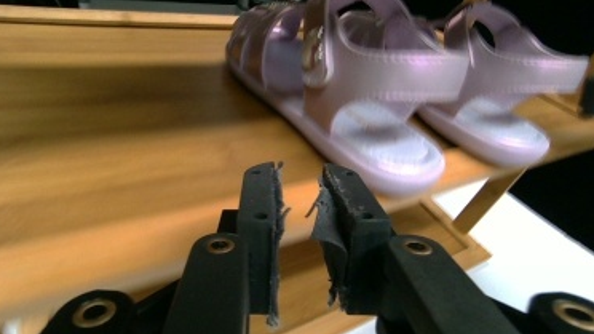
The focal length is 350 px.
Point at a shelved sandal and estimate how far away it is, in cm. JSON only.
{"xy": [345, 80], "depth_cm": 15.2}
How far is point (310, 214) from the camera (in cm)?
12.8
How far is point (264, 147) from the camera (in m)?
0.177
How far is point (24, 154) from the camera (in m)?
0.139
